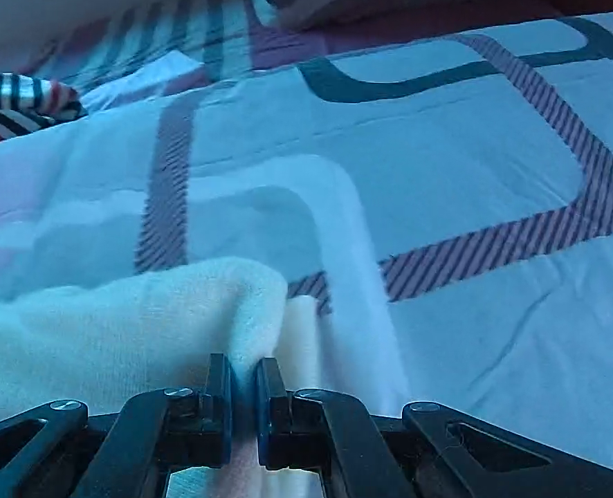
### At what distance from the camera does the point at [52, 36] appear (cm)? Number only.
161.8

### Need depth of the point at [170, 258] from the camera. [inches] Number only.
9.5

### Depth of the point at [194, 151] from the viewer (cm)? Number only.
30.7

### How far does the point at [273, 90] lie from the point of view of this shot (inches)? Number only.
13.5

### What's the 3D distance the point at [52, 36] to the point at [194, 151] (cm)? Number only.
172.2

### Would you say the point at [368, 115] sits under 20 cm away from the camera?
No

